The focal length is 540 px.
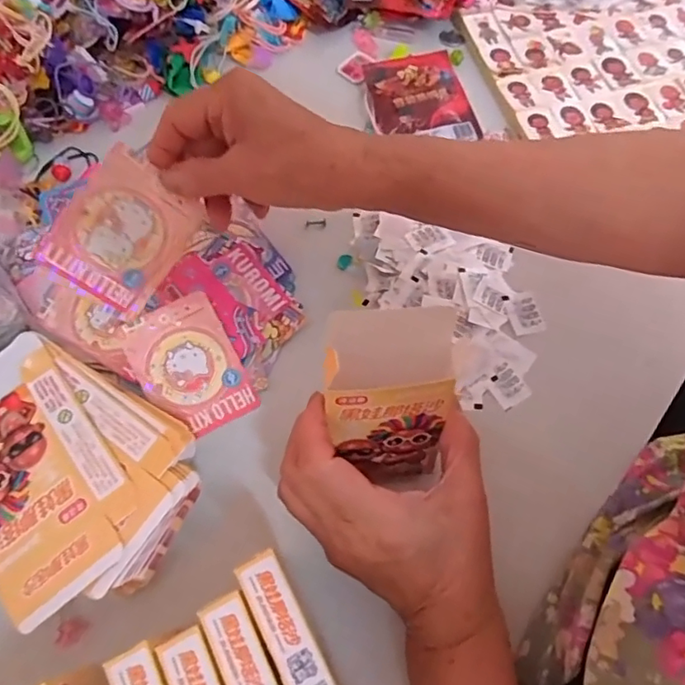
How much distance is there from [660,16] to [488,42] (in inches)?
6.30

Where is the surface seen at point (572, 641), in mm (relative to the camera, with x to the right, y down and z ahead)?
(115, 149, 271)

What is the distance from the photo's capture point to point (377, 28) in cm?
49.3

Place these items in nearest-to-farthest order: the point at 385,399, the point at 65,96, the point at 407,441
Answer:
the point at 385,399
the point at 407,441
the point at 65,96

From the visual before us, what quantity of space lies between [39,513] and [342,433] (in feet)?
0.55

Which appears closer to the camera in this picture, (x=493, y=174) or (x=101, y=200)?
(x=493, y=174)

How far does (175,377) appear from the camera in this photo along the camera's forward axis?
0.35 metres

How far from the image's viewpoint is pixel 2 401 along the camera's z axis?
1.025 feet

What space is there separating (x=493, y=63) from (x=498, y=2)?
74mm

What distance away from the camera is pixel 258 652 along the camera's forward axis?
24.6 centimetres

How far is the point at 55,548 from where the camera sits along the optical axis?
0.28m

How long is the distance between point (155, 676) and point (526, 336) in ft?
0.96

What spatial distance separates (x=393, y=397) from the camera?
267 mm

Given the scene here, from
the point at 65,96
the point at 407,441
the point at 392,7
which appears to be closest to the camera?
the point at 407,441

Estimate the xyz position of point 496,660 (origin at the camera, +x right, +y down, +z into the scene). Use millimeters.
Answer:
(72, 148, 253)

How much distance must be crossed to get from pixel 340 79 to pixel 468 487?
1.207ft

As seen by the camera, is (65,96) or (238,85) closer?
(238,85)

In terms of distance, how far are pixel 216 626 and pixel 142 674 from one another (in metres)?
0.04

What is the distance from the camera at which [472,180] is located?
28.5 cm

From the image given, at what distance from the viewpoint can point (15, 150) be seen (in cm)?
41.9

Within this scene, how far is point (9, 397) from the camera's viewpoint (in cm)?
31.3

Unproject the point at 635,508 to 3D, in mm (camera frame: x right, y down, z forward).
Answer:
(162, 92, 299)
